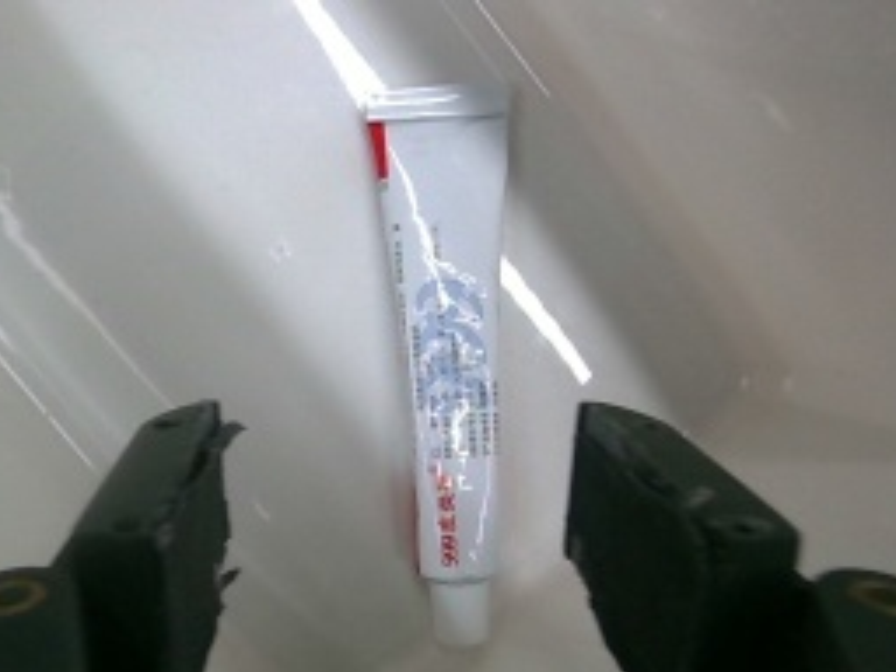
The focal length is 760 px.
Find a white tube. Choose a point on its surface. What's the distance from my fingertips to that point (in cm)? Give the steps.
Where the fingertips would meet: at (398, 463), depth ≈ 11.2 cm
White tube: at (449, 330), depth ≈ 18.7 cm
Ahead = object depth - fingertip depth = 18.7 - 11.2 = 7.5 cm
Right of the fingertips ≈ 1.9 cm
Down from the fingertips ≈ -2.8 cm
Total distance = √(ahead² + right² + down²) = √(7.5² + 1.9² + (-2.8)²) = 8.2 cm
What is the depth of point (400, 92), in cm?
18.0
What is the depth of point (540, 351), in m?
0.19
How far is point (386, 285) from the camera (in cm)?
19.2
